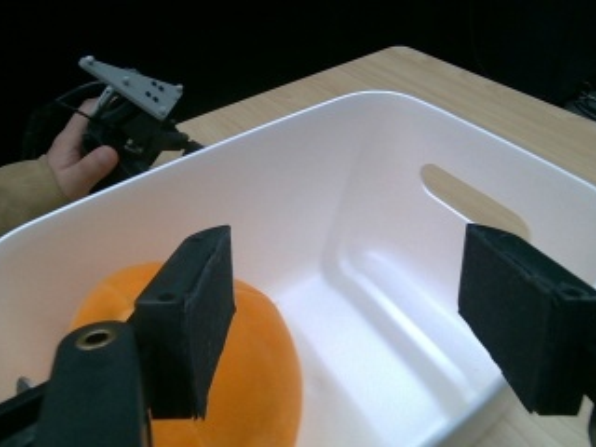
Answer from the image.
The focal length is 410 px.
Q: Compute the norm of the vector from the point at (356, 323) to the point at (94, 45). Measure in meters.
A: 1.170 m
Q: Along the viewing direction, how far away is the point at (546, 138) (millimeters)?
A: 455 mm
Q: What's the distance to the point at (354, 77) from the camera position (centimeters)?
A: 61.6 cm
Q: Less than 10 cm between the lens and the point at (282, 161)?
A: no
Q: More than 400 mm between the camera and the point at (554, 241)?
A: no
